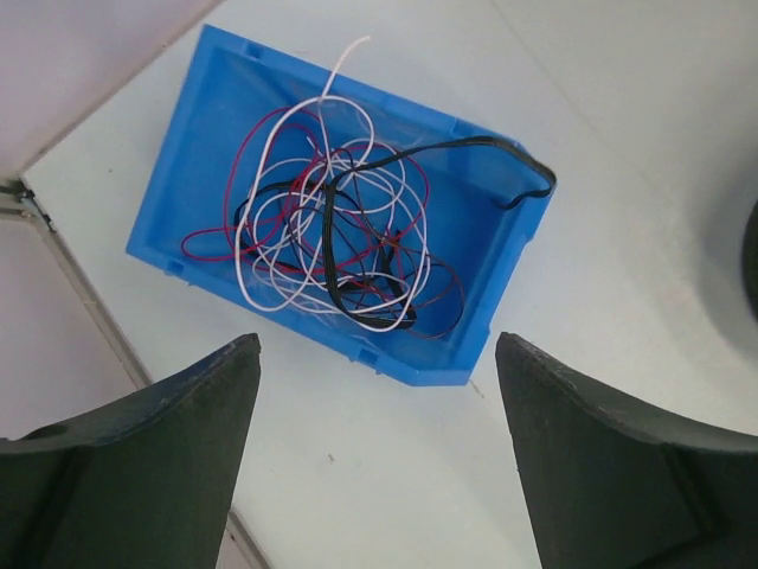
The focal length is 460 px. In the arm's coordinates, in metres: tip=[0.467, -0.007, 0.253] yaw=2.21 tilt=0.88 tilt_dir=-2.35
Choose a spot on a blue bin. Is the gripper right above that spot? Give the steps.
Blue bin: pixel (241, 80)
Going straight down, the gripper lands at: (431, 305)
Error right in the picture ≈ -0.122 m
Error up in the picture ≈ 0.156 m
Picture right, in the arm's axes = (cos(yaw), sin(yaw)) = (cos(2.21), sin(2.21)) = (-0.597, 0.803)
Picture up, in the arm's axes = (-sin(yaw), cos(yaw)) = (-0.803, -0.597)
Move = error right · picture right + error up · picture up = -0.122 · (-0.597, 0.803) + 0.156 · (-0.803, -0.597) = (-0.052, -0.191) m
Goal = tip + move = (0.467, -0.007) + (-0.052, -0.191) = (0.415, -0.198) m
Distance to move = √((-0.052)² + (-0.191)²) = 0.198 m
Lined up (within 0.02 m)? 0.198 ≥ 0.02, so no
